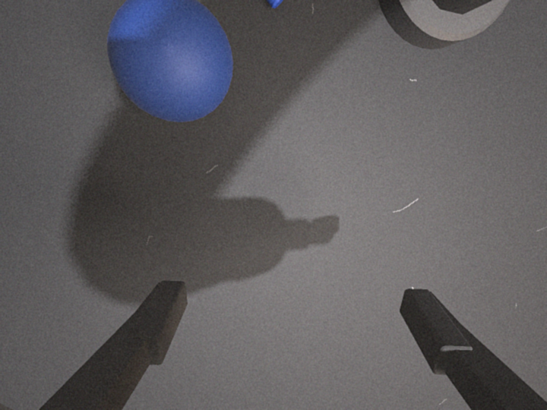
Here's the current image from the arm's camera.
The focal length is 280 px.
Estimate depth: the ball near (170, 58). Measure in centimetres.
11.2 centimetres
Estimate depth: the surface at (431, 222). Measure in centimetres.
22.3 centimetres
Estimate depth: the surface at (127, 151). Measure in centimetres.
16.7 centimetres
